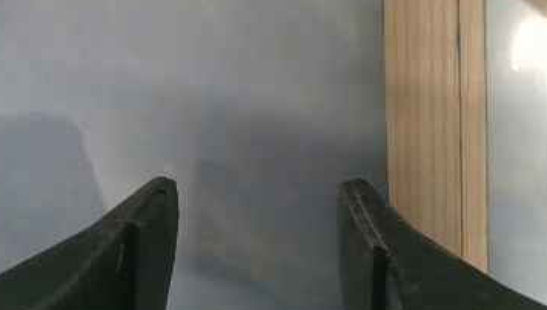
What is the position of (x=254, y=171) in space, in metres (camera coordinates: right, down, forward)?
(-0.005, 0.004, 0.166)

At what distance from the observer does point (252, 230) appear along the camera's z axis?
0.168 meters

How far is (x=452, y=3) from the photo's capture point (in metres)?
0.141

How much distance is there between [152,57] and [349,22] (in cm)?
5.2

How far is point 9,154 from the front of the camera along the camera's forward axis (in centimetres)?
18.9

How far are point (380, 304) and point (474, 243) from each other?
0.064 meters

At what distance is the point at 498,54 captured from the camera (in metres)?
0.145

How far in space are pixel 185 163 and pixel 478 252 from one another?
0.075 m

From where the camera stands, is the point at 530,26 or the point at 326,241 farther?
the point at 326,241

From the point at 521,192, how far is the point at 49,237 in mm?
126

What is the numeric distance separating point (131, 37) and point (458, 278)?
0.372 ft

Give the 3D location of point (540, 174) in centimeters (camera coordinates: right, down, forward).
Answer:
(5.9, 0.4, 14.7)

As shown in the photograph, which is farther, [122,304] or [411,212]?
[411,212]

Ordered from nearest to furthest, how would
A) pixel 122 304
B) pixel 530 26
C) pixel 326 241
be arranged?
pixel 122 304 < pixel 530 26 < pixel 326 241

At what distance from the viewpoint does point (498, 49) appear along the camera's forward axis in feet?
0.476

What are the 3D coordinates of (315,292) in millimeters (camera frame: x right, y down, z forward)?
(11, 34, 166)

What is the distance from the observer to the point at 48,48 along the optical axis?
0.590 feet

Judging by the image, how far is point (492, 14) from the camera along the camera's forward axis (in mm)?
144

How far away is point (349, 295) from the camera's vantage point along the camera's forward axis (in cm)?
12.3

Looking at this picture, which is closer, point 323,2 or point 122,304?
point 122,304

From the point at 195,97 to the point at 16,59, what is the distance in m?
0.055

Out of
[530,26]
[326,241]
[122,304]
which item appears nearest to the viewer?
[122,304]

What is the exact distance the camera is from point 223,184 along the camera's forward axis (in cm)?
16.9
